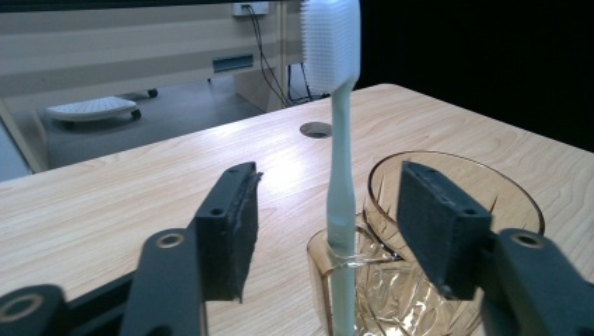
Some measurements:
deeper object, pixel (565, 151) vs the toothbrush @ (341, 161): Pixel (565, 151)
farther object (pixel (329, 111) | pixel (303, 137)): Pixel (329, 111)
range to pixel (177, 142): 39 cm
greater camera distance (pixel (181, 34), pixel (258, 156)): Pixel (181, 34)
